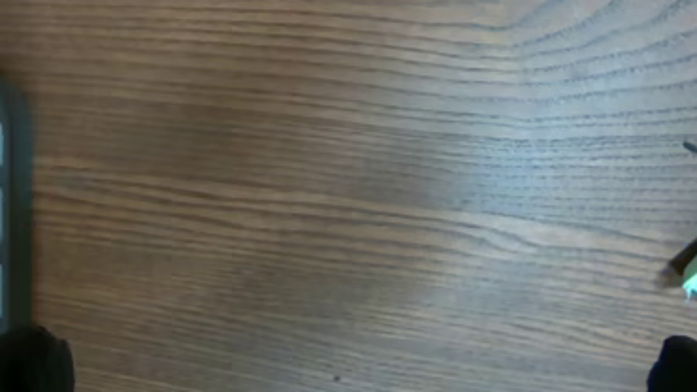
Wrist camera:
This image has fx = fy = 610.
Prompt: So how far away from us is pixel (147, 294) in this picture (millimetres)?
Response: 341

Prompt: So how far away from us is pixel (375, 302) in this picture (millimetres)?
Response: 330

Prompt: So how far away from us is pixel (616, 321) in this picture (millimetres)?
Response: 320

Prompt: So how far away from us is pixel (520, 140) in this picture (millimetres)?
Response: 315

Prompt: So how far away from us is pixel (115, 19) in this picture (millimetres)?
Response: 327

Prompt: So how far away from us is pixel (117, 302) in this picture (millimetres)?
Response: 343

